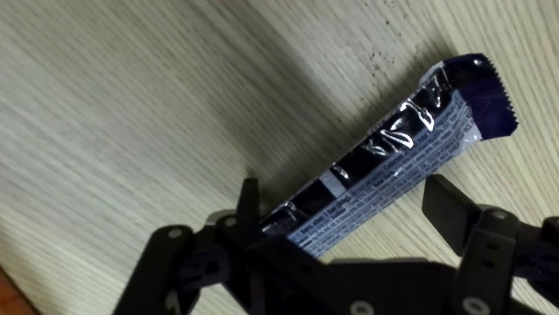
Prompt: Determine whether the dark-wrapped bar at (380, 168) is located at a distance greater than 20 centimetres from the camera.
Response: no

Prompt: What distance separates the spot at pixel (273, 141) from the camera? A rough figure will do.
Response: 15 centimetres

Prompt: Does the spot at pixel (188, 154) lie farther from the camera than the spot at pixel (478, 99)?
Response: yes

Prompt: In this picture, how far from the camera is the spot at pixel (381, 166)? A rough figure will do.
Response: 14 centimetres

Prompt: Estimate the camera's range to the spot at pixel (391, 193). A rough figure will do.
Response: 15 centimetres

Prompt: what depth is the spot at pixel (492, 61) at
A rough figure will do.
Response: 14 centimetres

